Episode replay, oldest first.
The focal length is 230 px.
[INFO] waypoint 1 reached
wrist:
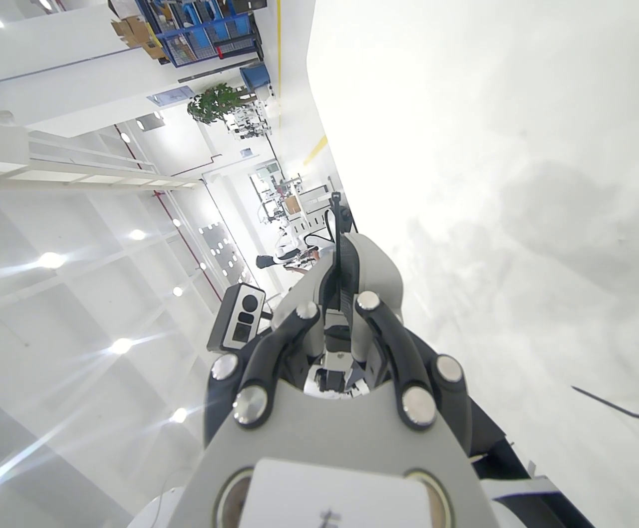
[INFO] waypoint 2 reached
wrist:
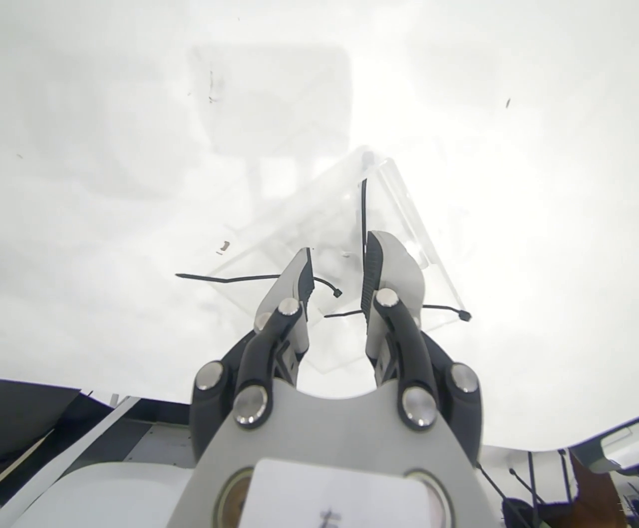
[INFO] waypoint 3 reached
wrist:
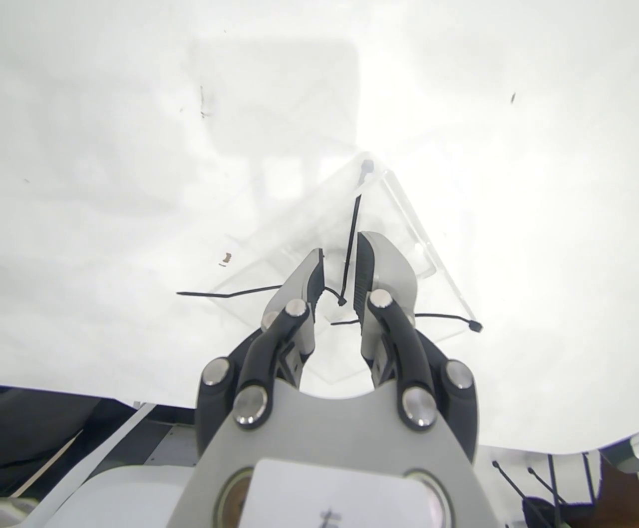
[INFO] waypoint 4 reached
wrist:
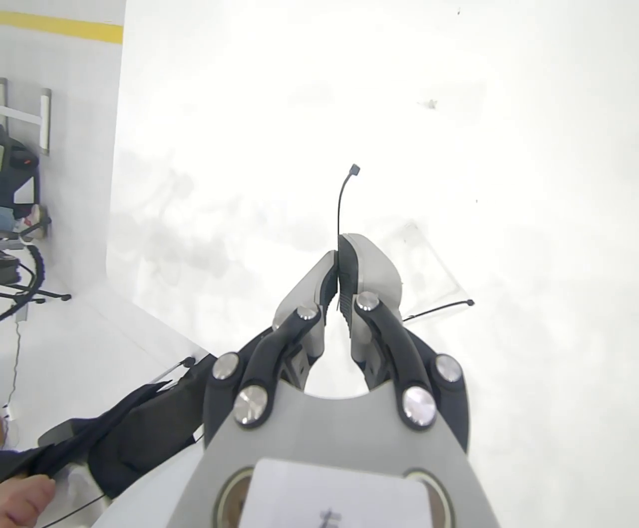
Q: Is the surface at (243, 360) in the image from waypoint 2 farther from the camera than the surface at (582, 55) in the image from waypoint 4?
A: Nope
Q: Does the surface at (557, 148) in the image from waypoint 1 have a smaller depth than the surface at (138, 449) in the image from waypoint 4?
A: Yep
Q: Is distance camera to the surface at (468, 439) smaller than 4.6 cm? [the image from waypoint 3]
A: Nope
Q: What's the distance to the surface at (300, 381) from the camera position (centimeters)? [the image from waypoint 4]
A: ~8 cm
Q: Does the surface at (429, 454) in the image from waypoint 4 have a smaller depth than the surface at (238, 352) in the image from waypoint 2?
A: Yep
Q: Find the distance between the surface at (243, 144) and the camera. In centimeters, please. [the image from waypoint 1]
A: ~602 cm
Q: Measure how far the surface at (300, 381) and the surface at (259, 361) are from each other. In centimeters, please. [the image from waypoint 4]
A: ~2 cm
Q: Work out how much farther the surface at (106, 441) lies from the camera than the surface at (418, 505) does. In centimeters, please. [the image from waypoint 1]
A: ~322 cm
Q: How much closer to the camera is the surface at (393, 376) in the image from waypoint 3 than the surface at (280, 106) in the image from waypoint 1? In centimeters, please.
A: 460 cm
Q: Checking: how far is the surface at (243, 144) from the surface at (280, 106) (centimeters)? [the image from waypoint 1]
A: ~192 cm
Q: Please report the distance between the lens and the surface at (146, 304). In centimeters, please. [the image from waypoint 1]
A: ~444 cm
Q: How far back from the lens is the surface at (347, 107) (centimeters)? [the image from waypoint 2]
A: ~11 cm
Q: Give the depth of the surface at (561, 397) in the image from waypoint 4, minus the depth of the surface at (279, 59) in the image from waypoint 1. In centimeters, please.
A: -320 cm
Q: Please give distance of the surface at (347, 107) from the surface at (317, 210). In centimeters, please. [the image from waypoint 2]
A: ~5 cm
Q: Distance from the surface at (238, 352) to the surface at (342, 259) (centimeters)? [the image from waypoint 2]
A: ~9 cm
